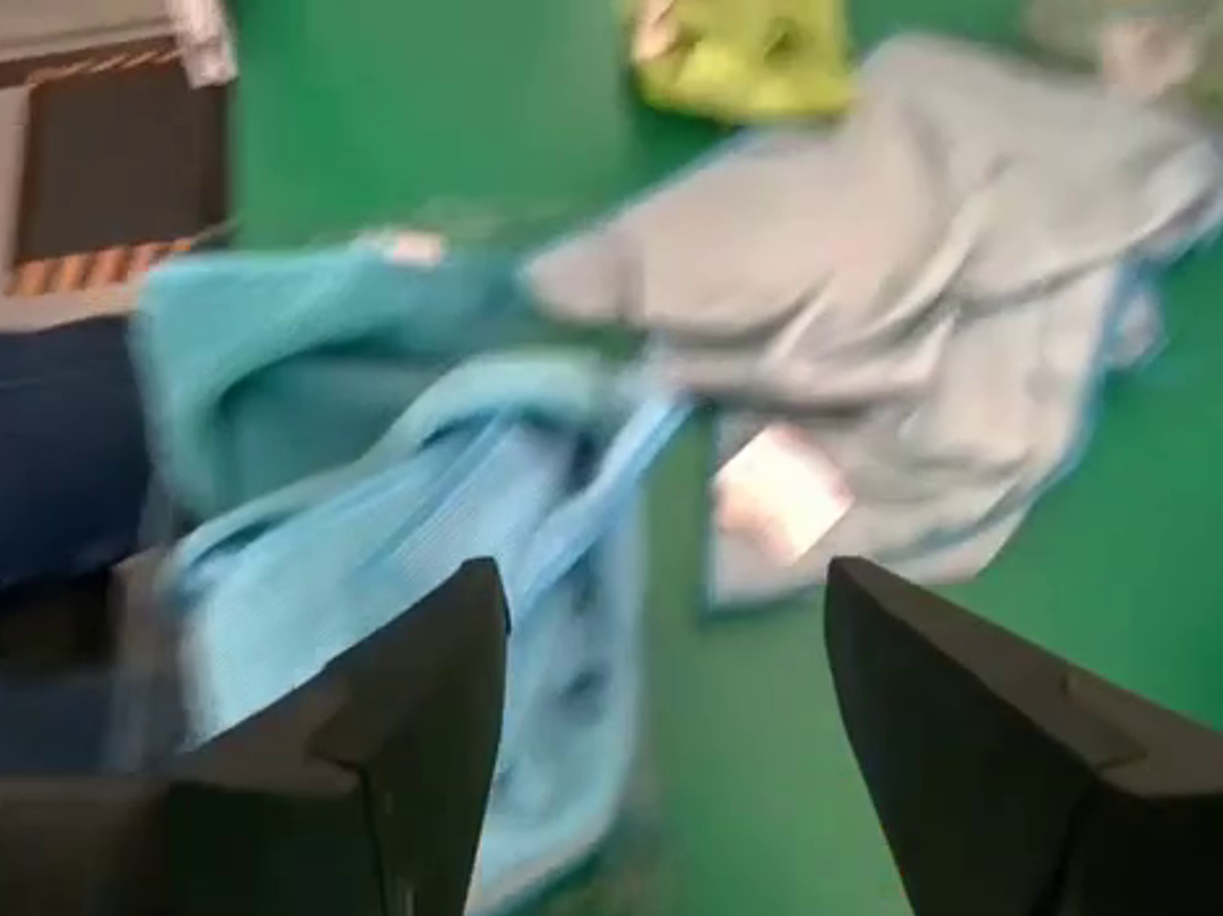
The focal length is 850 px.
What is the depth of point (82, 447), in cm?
52.9
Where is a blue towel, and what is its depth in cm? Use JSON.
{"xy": [368, 460], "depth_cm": 29.8}
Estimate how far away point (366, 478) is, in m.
0.29
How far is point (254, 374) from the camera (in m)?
0.28
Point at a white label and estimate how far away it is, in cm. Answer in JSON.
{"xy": [780, 486], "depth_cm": 36.6}
